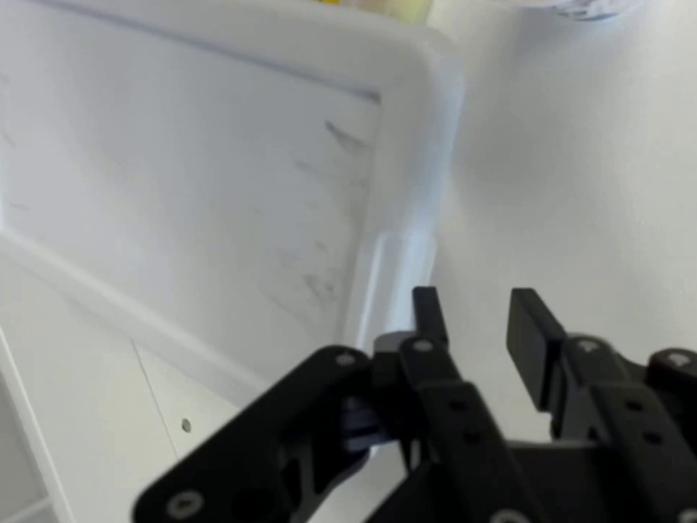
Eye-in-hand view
Find the real distance, not the image one, between point [159, 465] and point [538, 208]. Report lengths in centimeters.
=> 45.9 centimetres.
Could you estimate how far point [523, 155] is from the camera, in centimeters?
=> 29.6 centimetres.
Need the camera-distance difference: point [532, 212] minus point [350, 367]. Report lengths in centimeters.
=> 18.3 centimetres.
From the camera's point of view, is point [685, 156] more than 50 centimetres away? Answer yes or no.
=> No.
